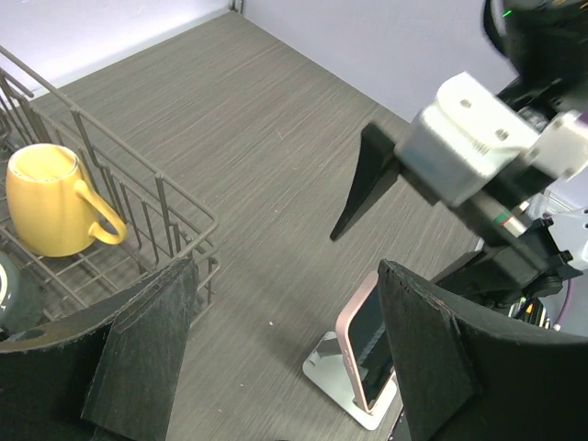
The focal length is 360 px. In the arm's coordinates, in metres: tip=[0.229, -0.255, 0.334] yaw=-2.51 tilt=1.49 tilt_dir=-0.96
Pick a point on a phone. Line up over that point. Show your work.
Phone: at (360, 328)
Going straight down, the gripper lands at: (233, 396)
Offset right in the image ≈ 0.095 m
Offset up in the image ≈ 0.031 m
Image right, in the arm's axes = (cos(yaw), sin(yaw)) = (cos(-2.51), sin(-2.51)) = (-0.807, -0.590)
Image up, in the arm's axes = (-sin(yaw), cos(yaw)) = (0.590, -0.807)
Move = offset right × image right + offset up × image up = 0.095 × (-0.807, -0.590) + 0.031 × (0.590, -0.807) = (-0.058, -0.081) m
Target = tip + move = (0.229, -0.255) + (-0.058, -0.081) = (0.171, -0.336) m
Length of the move = √((-0.058)² + (-0.081)²) = 0.100 m
Lined up to begin with (within 0.02 m)? 0.100 ≥ 0.02, so no
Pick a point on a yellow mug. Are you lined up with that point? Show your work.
Yellow mug: at (56, 204)
Going straight down, the gripper lands at: (233, 396)
Offset right in the image ≈ -0.191 m
Offset up in the image ≈ 0.142 m
Image right, in the arm's axes = (cos(yaw), sin(yaw)) = (cos(-2.51), sin(-2.51)) = (-0.807, -0.590)
Image up, in the arm's axes = (-sin(yaw), cos(yaw)) = (0.590, -0.807)
Move = offset right × image right + offset up × image up = -0.191 × (-0.807, -0.590) + 0.142 × (0.590, -0.807) = (0.238, -0.002) m
Target = tip + move = (0.229, -0.255) + (0.238, -0.002) = (0.467, -0.257) m
Length of the move = √(0.238² + (-0.002)²) = 0.238 m
Lined up (within 0.02 m)? 0.238 ≥ 0.02, so no
